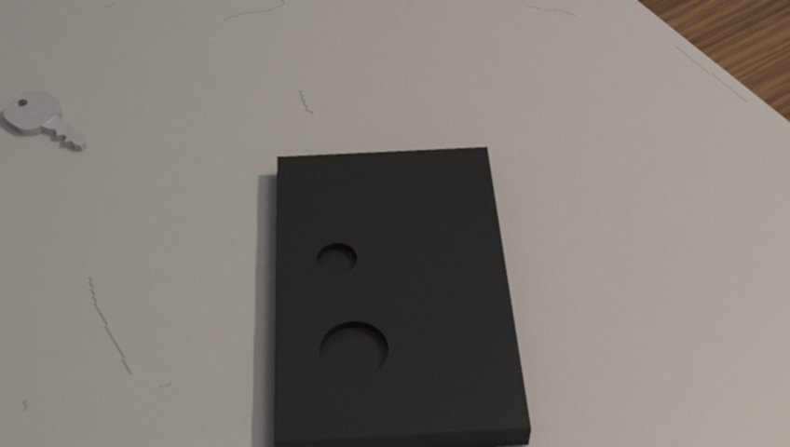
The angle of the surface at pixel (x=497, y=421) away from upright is 90 degrees.
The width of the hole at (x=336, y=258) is 0.5 inches.
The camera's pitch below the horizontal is 50 degrees.
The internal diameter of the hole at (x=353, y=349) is 0.8 inches.
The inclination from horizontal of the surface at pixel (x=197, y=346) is 0 degrees.
